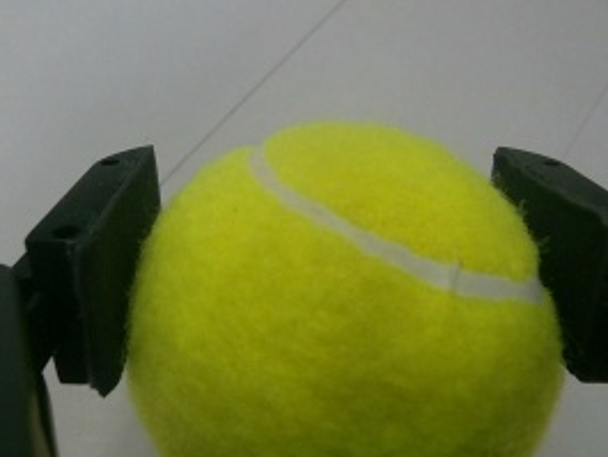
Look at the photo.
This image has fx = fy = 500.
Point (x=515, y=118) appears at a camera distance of 16.4 centimeters.
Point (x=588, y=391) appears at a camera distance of 13.0 centimeters.
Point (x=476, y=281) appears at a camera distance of 5.2 centimeters.
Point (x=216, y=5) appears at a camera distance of 17.7 centimeters.
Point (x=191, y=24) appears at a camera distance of 17.3 centimeters.
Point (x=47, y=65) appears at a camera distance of 16.3 centimeters.
